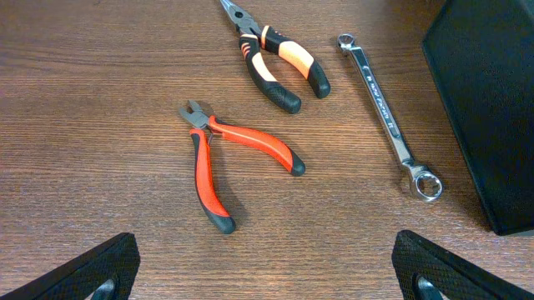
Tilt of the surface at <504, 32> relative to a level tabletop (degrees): 89
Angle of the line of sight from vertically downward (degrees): 27
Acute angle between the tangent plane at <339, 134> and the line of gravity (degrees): 90
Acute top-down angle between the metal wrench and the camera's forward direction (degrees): 14
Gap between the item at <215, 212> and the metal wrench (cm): 6.9
